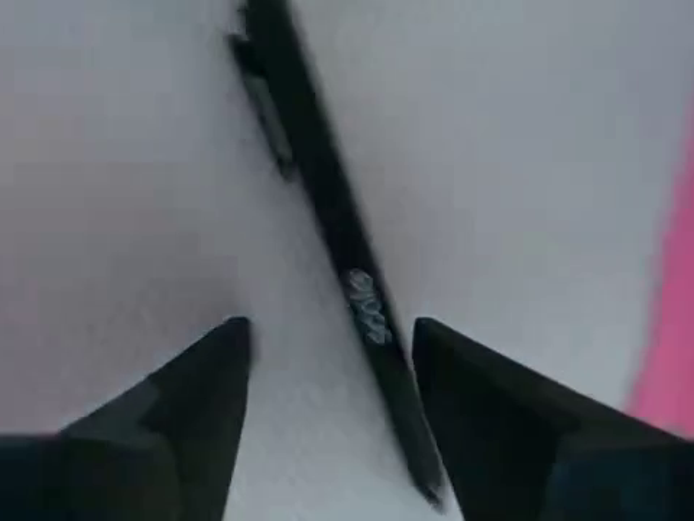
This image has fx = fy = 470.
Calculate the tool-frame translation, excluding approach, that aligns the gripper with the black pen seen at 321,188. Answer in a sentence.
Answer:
The sideways and vertical offset from the gripper's axis to the black pen seen at 321,188 is 0.3 cm left and 3.4 cm up.
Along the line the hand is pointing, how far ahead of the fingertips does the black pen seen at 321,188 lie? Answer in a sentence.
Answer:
Along where the gripper points, the separation between its tips and the black pen seen at 321,188 is 1.0 cm.
